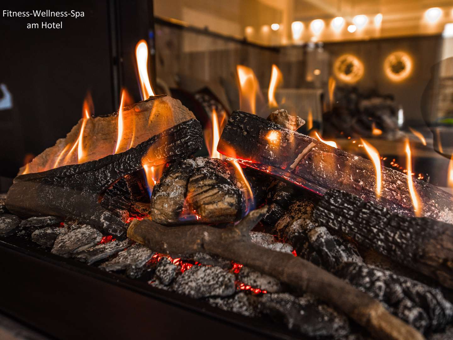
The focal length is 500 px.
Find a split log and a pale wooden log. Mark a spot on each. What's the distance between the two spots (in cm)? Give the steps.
Split log: pixel (97, 179), depth ~ 66.7 cm
Pale wooden log: pixel (107, 133), depth ~ 74.1 cm
Difference across the image ~ 6.8 cm
Depth difference = 74.1 - 66.7 = 7.4 cm
Straight-line distance = sqrt(difference across the image**2 + depth difference**2) = sqrt(6.8**2 + 7.4**2) = 10.0 cm
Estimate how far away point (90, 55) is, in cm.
90.9
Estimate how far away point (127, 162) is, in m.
0.66
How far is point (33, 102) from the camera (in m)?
0.91
